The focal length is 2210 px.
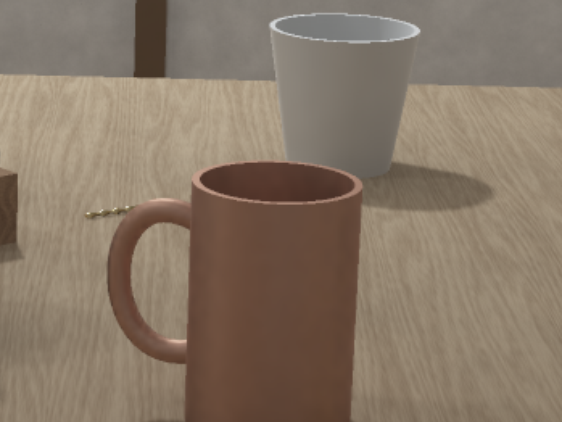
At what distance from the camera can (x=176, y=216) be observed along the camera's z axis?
876 millimetres

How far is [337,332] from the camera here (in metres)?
0.86

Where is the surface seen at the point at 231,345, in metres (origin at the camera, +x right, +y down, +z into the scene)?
(-0.019, 0.052, 0.852)

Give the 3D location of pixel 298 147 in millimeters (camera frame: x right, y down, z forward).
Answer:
(10, -36, 1268)

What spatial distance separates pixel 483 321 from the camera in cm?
102.7

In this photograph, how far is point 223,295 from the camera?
850mm

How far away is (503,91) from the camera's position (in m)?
1.51

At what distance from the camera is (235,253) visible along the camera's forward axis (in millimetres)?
842

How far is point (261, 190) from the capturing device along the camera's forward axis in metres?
0.90

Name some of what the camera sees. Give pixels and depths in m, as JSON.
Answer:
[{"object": "cup", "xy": [342, 87], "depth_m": 1.242}]

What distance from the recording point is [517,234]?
1170 millimetres
